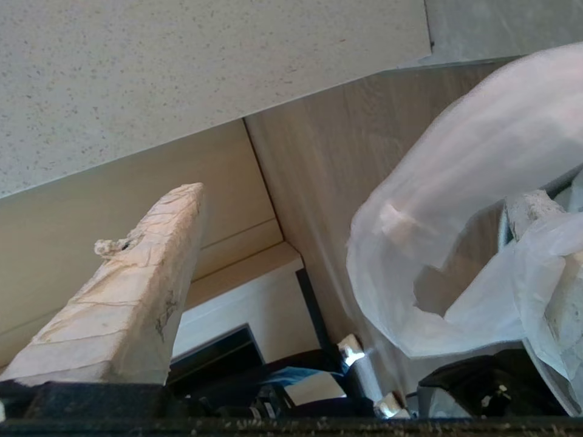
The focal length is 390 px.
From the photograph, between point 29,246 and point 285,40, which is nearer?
point 285,40

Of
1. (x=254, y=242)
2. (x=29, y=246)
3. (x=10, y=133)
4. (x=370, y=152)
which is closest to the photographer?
(x=10, y=133)

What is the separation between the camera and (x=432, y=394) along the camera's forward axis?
0.512m

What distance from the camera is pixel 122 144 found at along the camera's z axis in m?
0.497

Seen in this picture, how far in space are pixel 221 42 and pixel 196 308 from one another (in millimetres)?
1878

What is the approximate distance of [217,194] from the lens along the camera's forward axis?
222.6 cm

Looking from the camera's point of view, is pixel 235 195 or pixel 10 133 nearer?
pixel 10 133

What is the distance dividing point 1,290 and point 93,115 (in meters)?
1.917

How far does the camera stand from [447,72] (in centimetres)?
57.9

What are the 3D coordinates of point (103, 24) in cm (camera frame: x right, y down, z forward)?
(-21.0, -21.8, 45.9)

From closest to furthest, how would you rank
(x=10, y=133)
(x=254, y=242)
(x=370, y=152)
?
(x=10, y=133) → (x=370, y=152) → (x=254, y=242)

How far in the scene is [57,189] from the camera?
195.7 centimetres

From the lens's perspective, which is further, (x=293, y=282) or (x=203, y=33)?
(x=293, y=282)

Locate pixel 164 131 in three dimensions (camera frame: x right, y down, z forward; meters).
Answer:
(-0.158, -0.109, 0.508)

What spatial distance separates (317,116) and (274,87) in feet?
1.994

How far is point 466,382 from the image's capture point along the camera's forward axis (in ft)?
1.566

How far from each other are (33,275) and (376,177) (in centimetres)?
184.8

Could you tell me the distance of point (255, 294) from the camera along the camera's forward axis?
2251 millimetres

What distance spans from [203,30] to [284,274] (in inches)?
73.01

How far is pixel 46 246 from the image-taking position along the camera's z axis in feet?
6.578

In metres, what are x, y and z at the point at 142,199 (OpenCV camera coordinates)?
(-0.767, -0.098, 2.106)

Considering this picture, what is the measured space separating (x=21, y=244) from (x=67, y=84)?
184.1 centimetres

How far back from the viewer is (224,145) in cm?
219.3
